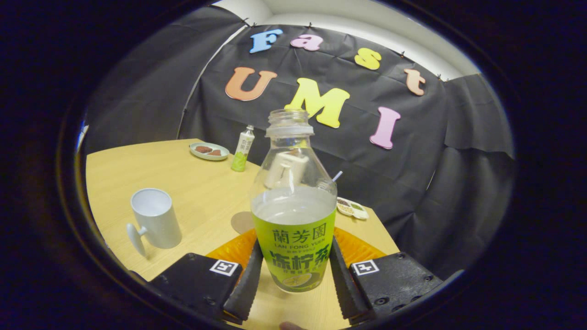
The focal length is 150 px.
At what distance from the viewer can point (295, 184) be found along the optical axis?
9.0 centimetres

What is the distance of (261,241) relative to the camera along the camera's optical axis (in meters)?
0.095

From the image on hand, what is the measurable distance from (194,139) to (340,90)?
3.386 feet

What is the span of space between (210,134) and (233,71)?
21.37 inches

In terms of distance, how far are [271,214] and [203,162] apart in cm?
61.9

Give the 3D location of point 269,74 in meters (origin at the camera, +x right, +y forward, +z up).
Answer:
(-0.178, 0.748, 0.687)

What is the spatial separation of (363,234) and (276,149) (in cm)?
50.0

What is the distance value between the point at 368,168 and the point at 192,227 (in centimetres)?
87.9

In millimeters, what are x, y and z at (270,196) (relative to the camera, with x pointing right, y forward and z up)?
(-17, 89, -20)

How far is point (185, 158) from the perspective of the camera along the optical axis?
1.684ft

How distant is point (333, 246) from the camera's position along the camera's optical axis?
0.334 ft

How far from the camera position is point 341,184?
85.8 centimetres

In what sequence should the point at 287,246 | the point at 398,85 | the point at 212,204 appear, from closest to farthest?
the point at 287,246
the point at 212,204
the point at 398,85

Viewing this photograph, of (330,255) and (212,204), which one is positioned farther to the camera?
(212,204)

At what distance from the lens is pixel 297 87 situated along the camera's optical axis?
30.37 inches

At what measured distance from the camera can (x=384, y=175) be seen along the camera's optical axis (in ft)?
2.591

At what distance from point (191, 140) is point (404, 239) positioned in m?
1.615

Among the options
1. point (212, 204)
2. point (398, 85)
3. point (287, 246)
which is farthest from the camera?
point (398, 85)

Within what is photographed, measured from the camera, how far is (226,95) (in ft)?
2.567

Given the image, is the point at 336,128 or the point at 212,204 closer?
the point at 212,204

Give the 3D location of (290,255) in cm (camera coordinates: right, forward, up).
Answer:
(-0.5, 8.6, -7.1)

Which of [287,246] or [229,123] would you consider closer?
[287,246]

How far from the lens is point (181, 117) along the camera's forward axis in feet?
2.577
